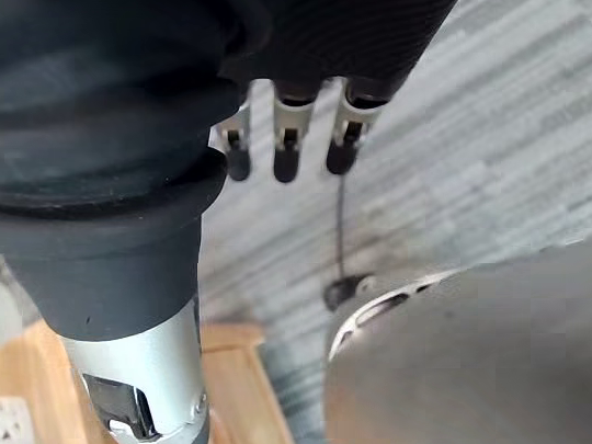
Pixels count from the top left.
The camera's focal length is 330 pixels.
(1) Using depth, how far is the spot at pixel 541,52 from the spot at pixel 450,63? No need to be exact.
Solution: 15 centimeters
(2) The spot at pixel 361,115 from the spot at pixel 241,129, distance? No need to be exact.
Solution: 8 centimeters
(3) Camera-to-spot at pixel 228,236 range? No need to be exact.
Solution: 73 centimeters
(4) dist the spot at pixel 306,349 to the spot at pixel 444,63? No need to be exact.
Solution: 61 centimeters
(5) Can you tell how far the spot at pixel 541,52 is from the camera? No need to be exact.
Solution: 61 centimeters
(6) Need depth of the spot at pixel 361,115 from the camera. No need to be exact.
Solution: 15 centimeters
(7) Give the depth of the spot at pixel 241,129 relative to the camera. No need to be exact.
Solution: 20 centimeters
